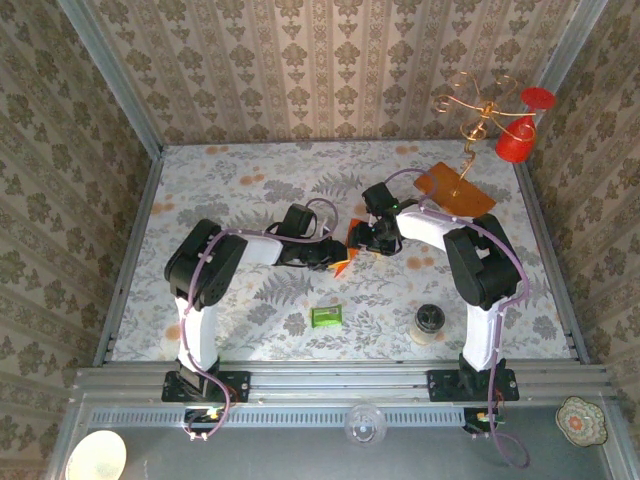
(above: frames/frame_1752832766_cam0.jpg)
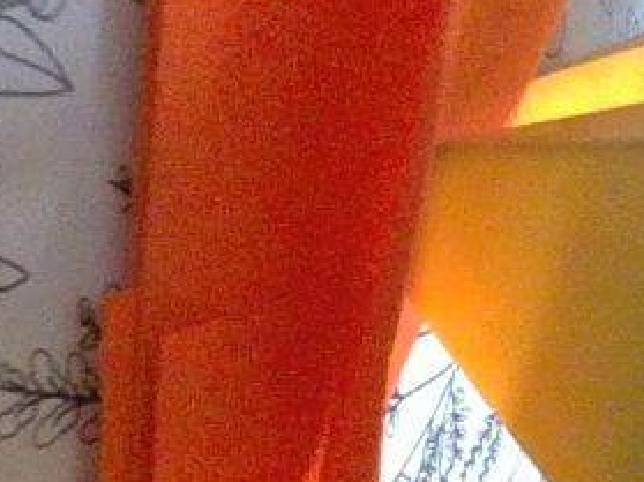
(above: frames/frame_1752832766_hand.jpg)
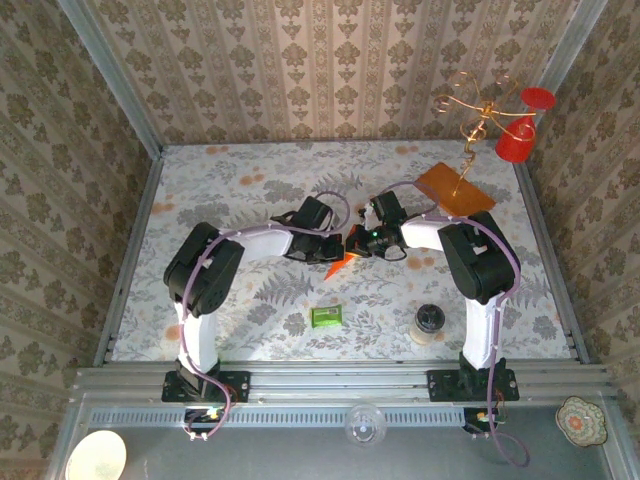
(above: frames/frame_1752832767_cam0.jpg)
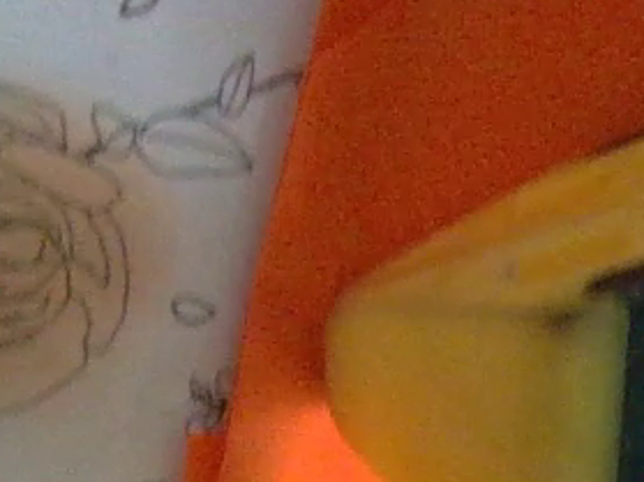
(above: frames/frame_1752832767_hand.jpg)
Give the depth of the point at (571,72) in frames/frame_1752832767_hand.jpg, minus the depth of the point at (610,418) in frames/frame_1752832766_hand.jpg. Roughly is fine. 5 cm
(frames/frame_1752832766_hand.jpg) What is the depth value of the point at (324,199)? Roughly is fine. around 9 cm
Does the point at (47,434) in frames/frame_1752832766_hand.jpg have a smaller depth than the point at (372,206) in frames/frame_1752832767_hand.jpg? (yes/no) yes
